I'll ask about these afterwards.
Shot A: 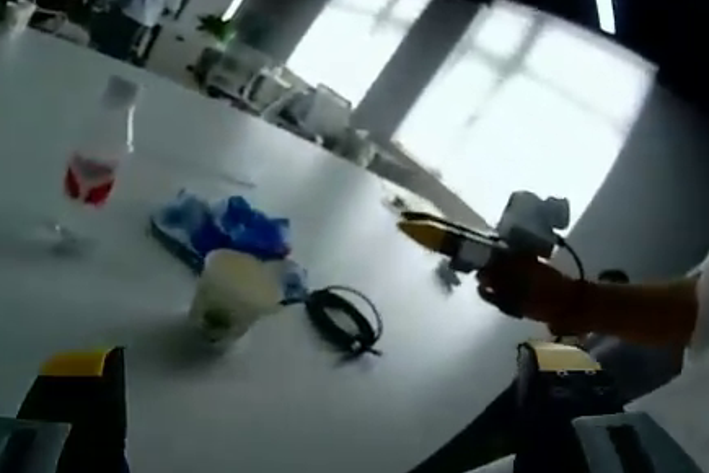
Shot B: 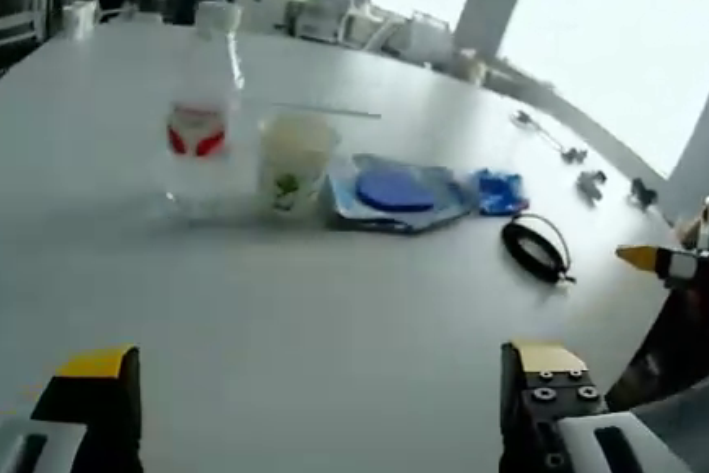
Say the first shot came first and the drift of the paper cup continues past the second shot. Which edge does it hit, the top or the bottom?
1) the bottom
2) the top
2

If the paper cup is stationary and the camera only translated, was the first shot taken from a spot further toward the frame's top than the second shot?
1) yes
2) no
1

